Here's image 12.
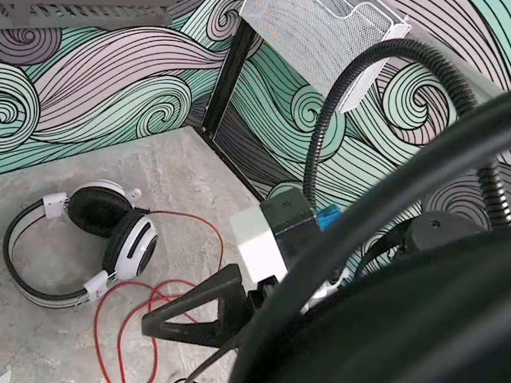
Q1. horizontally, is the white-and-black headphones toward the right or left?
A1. Left.

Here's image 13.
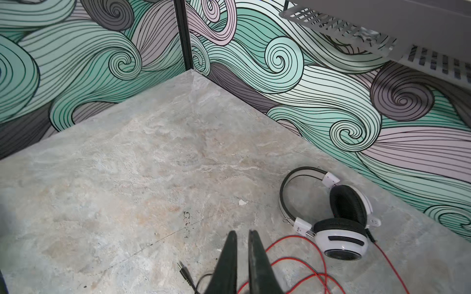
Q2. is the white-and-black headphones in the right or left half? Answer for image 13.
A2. Right.

